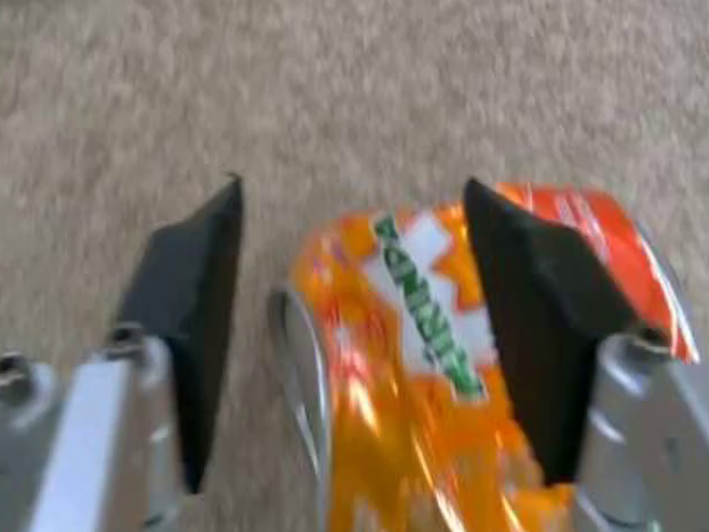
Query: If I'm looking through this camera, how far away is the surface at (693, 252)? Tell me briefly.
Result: The surface at (693, 252) is at a depth of 226 millimeters.
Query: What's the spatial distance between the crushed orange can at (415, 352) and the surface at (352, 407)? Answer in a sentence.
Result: Going straight from the crushed orange can at (415, 352) to the surface at (352, 407) covers 20 millimeters.
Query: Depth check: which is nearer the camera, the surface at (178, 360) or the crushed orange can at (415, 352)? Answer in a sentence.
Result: Looking at the surface at (178, 360) and the crushed orange can at (415, 352), the camera sits closer to the surface at (178, 360).
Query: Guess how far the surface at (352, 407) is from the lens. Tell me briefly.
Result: The surface at (352, 407) sits 133 millimeters from the camera.
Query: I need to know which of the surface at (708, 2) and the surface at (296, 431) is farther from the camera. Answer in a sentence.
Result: Of the surface at (708, 2) and the surface at (296, 431), the one sitting further away is the surface at (708, 2).
